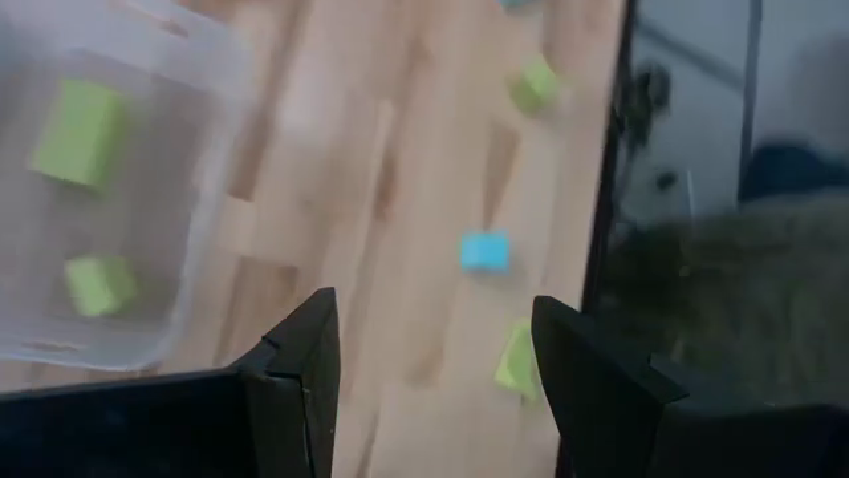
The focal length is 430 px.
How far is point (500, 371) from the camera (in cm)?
38.3
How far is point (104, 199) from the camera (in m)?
0.277
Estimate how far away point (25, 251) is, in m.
0.259
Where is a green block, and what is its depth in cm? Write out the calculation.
Position in the image: (98, 276)
Edges: (97, 258), (106, 313)
Size in pixels = sqrt((106 - 97)^2 + (313 - 258)^2) = 56 px
Physical size: about 3.5 cm
Depth = focal length * physical size / size in pixels = 430 * 3.5 / 56 = 26.9 cm
